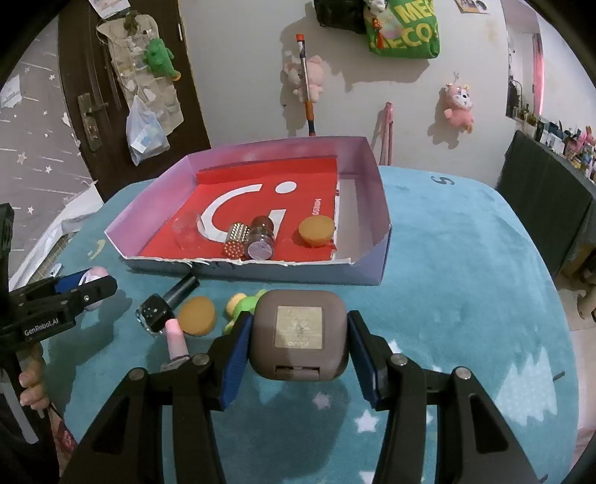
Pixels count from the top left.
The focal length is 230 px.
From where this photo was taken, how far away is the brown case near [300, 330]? 10.6 cm
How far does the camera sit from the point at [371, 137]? 101.9 cm
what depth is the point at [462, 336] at 14.5 cm
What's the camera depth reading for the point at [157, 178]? 29.1 cm
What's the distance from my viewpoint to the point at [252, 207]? 31.0 cm
